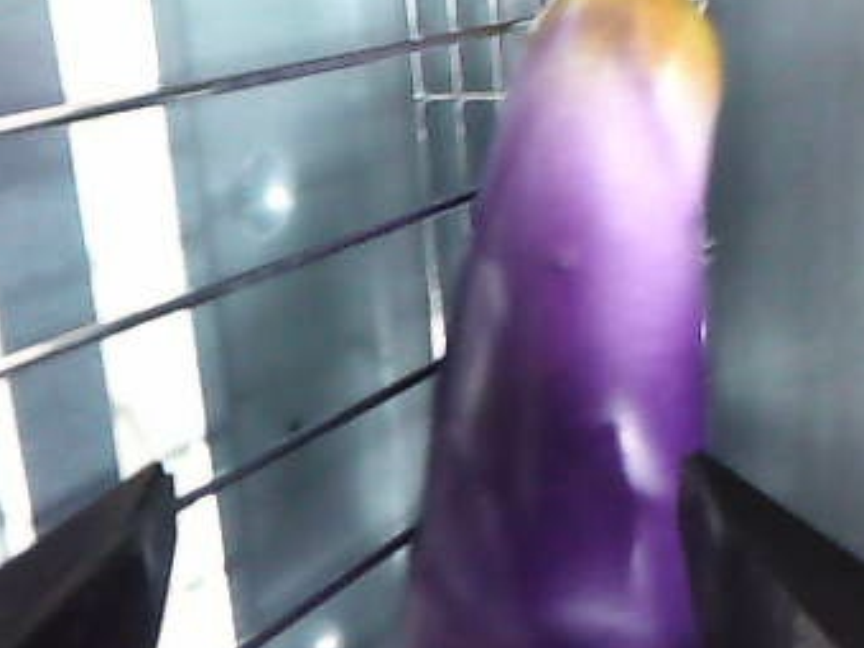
<question>Verify: TCP axis passes within 3 cm of the eggplant at (x=572, y=452).</question>
<answer>Yes.</answer>
